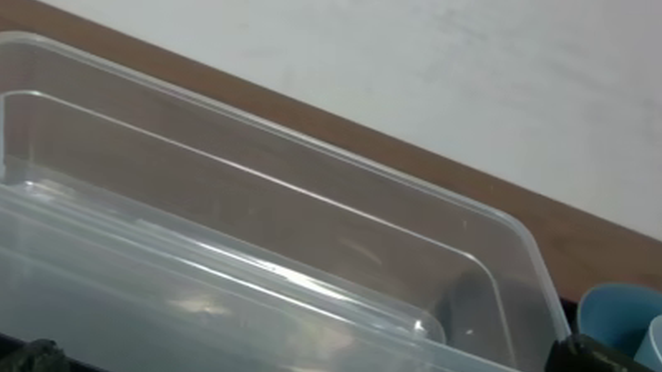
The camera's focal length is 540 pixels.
<question>how about the spot at (284, 58), is it farther than 300mm from the camera
(yes/no)</question>
<answer>yes</answer>
<question>From this vantage point, how far off is the spot at (103, 112)? (in mm)</question>
<answer>332mm</answer>
<question>does the spot at (299, 70) sit further than 1400mm away from the lens
(yes/no)</question>
<answer>no</answer>
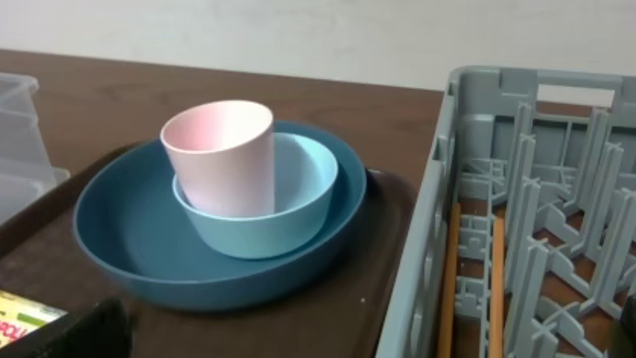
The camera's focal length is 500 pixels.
<question>how about the spot at (288, 110), is it farther than 1300mm from the camera
(yes/no)</question>
<answer>no</answer>
<question>From this vantage point, how far off is the spot at (160, 319)? (in mm)</question>
<answer>325mm</answer>
<question>does the spot at (489, 19) sit further than 300mm away from the lens
(yes/no)</question>
<answer>yes</answer>
